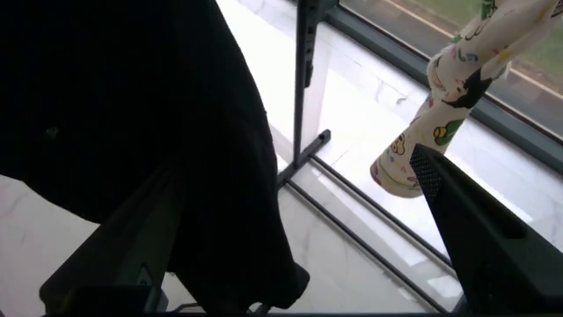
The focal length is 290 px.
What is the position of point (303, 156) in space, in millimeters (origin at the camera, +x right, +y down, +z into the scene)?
(85, -6, 1087)

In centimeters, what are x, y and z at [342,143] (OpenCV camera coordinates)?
(25.1, -5.6, 115.5)

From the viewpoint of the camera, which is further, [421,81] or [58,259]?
[421,81]

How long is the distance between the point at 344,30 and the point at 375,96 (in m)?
0.422

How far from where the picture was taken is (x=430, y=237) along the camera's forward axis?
0.991 m

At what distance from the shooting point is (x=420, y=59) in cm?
134.5

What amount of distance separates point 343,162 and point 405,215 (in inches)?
11.67

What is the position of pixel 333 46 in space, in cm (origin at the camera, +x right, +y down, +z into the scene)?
(27.2, -57.2, 145.3)

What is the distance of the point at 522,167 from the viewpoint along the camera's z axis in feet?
3.742

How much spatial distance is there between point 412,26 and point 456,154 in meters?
0.621

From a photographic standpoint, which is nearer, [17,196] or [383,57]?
[17,196]

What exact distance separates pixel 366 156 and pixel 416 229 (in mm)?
324

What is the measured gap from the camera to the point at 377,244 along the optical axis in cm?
98.3

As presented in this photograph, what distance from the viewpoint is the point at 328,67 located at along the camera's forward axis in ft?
4.471

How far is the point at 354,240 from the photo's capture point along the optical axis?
3.242ft

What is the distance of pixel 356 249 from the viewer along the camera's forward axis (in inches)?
38.37

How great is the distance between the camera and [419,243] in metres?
0.987

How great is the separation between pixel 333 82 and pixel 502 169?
785 mm

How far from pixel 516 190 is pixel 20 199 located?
1.844 metres

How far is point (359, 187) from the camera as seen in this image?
3.514 feet

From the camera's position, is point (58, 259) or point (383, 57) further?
point (383, 57)
